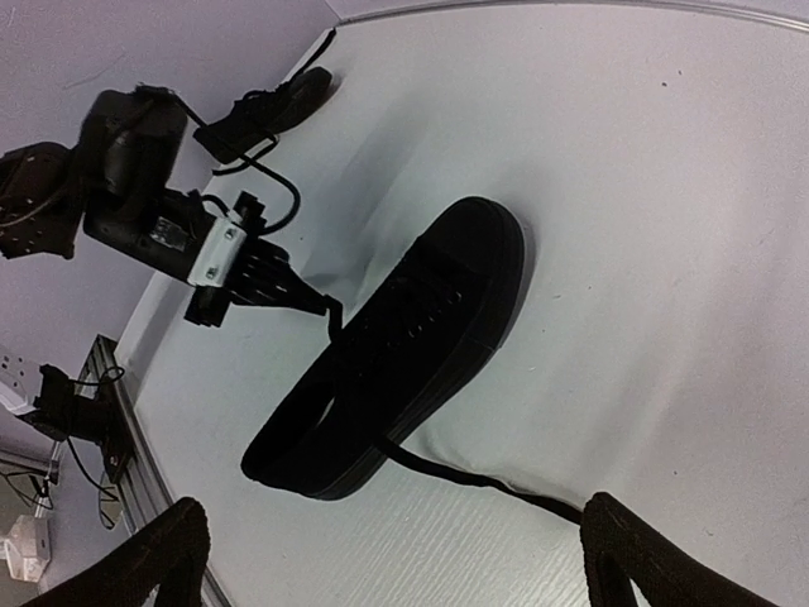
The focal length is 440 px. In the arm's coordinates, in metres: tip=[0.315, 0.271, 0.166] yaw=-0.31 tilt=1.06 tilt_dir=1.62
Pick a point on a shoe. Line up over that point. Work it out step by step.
Shoe: pixel (431, 328)
Spot straight below the gripper: (554, 511)
Error right in the picture ≈ -0.056 m
Error up in the picture ≈ 0.117 m
Picture right, in the arm's axes = (cos(yaw), sin(yaw)) = (cos(-0.31), sin(-0.31)) = (0.952, -0.305)
Picture up, in the arm's axes = (-sin(yaw), cos(yaw)) = (0.305, 0.952)
Move = error right * picture right + error up * picture up = -0.056 * (0.952, -0.305) + 0.117 * (0.305, 0.952) = (-0.018, 0.128) m
Goal = tip + move = (0.315, 0.271) + (-0.018, 0.128) = (0.297, 0.399) m
Length of the move = sqrt((-0.018)^2 + 0.128^2) = 0.129 m
Lined up already (within 0.02 m)? 0.129 >= 0.02, so no
